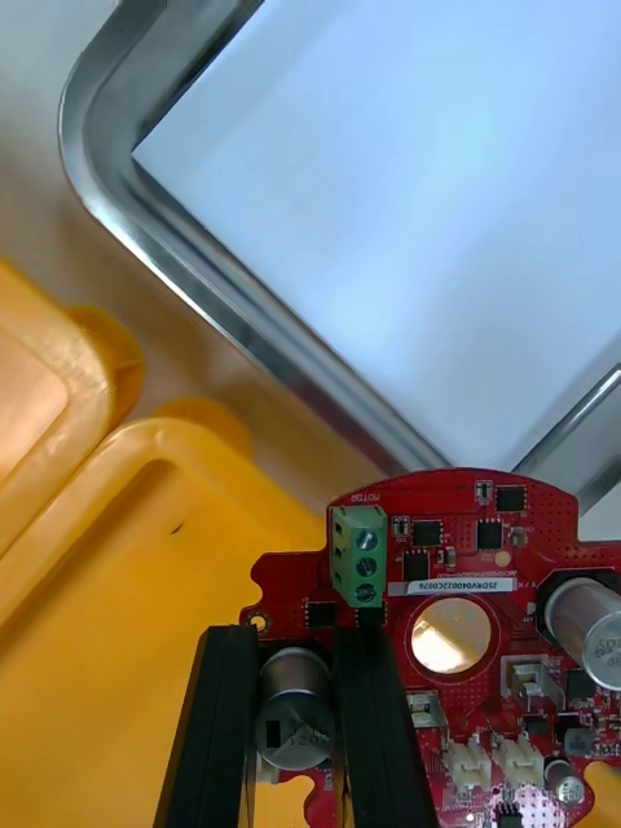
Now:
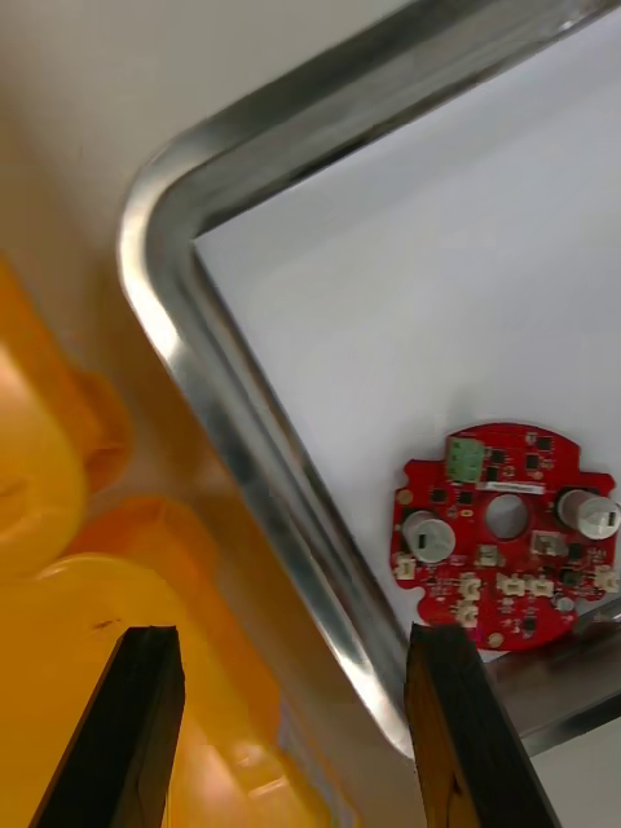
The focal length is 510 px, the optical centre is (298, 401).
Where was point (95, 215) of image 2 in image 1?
[42, 165]
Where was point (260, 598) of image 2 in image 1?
[301, 463]
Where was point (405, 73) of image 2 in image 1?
out of view
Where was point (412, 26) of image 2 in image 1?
out of view
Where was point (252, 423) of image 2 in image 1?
[237, 296]
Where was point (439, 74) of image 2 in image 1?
out of view
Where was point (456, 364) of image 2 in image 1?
[404, 188]
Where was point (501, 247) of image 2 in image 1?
[409, 63]
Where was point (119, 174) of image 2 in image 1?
[50, 119]
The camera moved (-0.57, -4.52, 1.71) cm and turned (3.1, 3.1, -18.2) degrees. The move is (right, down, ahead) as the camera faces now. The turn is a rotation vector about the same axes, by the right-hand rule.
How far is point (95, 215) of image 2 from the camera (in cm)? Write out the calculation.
Same point in image 1: (42, 165)
Lens distortion: small
Without the rotation = (42, 165) rotated by (-3.1, -3.1, 18.2) degrees = (98, 121)
Shift in y = 121 - 215 = -94 px
Pixels from centre = 121 - 401 = -280 px
Depth = (focal length * move down - pixels from centre * move ahead) / shift = (510 * (-4.52) - (-280) * 1.71) / (-94) = (-2305.2 - (-478.8)) / (-94) = -1826.4 / (-94) = 19.4 cm
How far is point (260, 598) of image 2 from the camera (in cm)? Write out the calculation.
Same point in image 1: (301, 463)
Lens distortion: small
Without the rotation = (301, 463) rotated by (-3.1, -3.1, 18.2) degrees = (250, 484)
Shift in y = 484 - 598 = -114 px
Pixels from centre = 484 - 401 = 83 px
Depth = (focal length * move down - pixels from centre * move ahead) / shift = (510 * (-4.52) - 83 * 1.71) / (-114) = (-2305.2 - 141.93) / (-114) = -2447.13 / (-114) = 21.5 cm
